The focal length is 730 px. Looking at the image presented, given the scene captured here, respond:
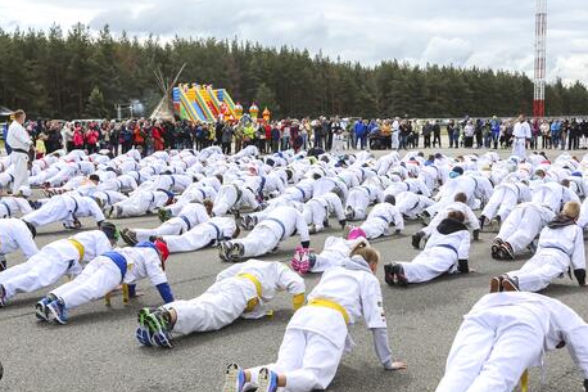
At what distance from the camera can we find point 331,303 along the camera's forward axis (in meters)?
6.32

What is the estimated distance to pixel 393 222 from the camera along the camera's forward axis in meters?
14.7

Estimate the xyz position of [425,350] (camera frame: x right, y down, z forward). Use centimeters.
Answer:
(133, 155, 727)

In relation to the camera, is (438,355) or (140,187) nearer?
(438,355)

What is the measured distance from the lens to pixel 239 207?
57.9ft

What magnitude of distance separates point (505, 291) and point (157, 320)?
11.3 feet

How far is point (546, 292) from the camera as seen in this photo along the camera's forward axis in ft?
31.2

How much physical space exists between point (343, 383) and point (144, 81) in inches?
2702

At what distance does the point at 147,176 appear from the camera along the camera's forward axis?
21781 millimetres

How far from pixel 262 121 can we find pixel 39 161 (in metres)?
16.6

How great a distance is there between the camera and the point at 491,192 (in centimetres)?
1761

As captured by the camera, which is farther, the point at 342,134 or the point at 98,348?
the point at 342,134

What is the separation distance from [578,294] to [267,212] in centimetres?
611

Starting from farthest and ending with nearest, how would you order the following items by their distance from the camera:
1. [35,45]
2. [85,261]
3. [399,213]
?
[35,45]
[399,213]
[85,261]

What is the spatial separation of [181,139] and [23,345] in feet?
95.3

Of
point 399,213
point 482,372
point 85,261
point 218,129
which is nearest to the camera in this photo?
point 482,372

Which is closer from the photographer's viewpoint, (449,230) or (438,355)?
(438,355)

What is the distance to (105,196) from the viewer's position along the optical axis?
18.2m

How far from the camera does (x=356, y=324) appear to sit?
836cm

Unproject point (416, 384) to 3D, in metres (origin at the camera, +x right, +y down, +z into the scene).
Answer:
(1.07, 1.65, 6.31)

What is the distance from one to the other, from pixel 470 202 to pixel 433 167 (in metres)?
4.01

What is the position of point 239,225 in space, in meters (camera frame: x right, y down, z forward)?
(-1.19, 0.65, 15.88)

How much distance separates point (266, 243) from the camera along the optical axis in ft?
39.7
